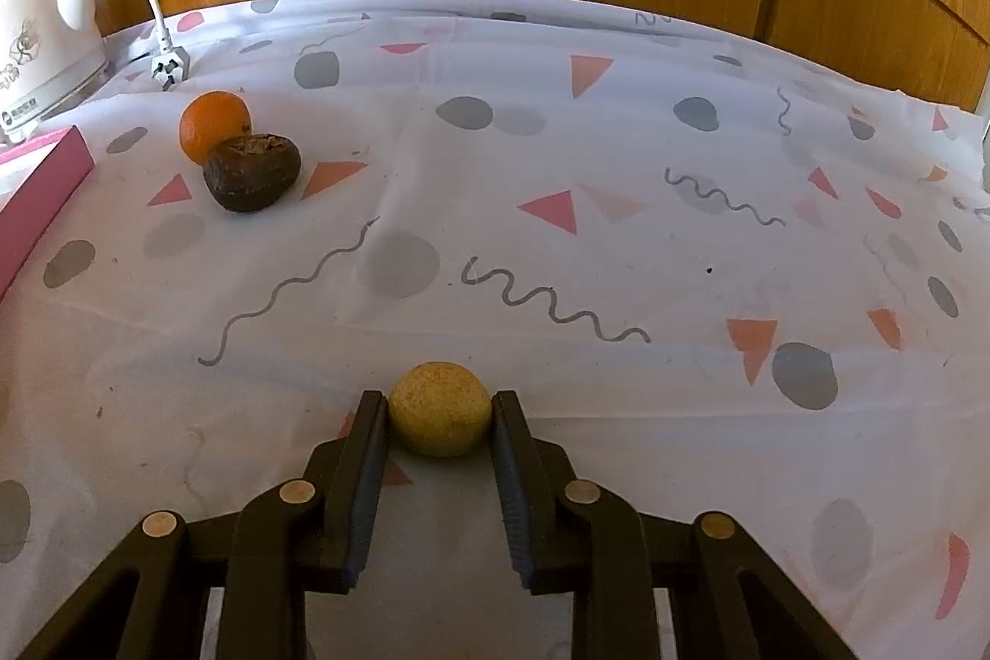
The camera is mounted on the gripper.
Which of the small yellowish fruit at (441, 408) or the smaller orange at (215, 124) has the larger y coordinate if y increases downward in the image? the small yellowish fruit
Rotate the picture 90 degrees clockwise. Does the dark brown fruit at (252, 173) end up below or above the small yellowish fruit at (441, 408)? above
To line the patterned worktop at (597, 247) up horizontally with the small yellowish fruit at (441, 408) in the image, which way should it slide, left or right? left
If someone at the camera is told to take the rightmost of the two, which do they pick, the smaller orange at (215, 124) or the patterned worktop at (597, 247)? the patterned worktop
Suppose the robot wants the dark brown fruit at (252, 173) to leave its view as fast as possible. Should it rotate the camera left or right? right
